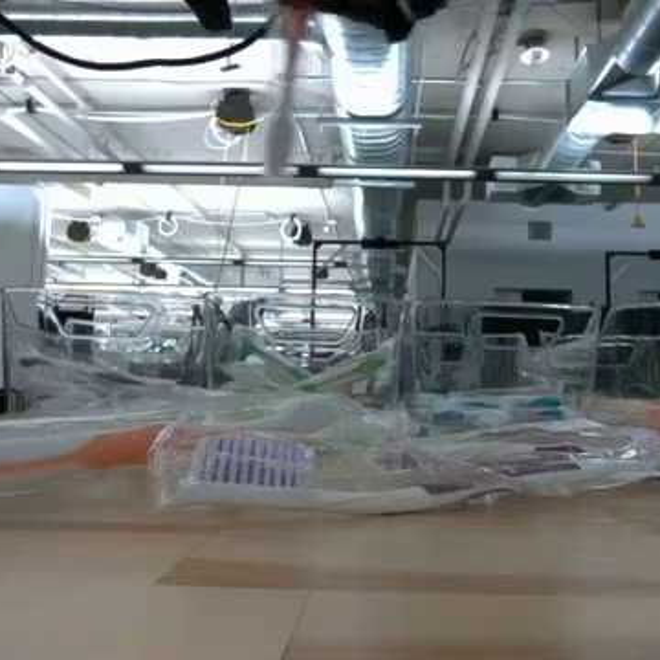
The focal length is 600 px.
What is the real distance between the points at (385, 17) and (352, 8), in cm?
8.2
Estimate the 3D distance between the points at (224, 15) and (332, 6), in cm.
10.7
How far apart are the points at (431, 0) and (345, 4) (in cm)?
4.8
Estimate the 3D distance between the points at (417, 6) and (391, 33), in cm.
2.2
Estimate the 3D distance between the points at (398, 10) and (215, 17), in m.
0.12
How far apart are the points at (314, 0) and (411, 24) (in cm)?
7.4
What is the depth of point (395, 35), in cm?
37.5
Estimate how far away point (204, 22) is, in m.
0.40
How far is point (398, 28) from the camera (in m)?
0.37
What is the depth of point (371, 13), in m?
0.33
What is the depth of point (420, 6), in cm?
36.5
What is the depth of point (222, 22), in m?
0.40
